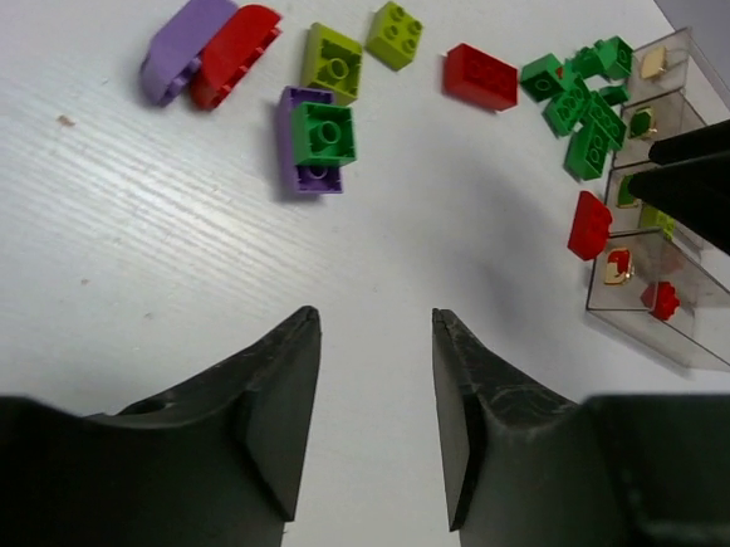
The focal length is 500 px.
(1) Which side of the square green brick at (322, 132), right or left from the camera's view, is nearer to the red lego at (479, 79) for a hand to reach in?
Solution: right
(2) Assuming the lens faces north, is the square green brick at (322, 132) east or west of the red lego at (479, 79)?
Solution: west
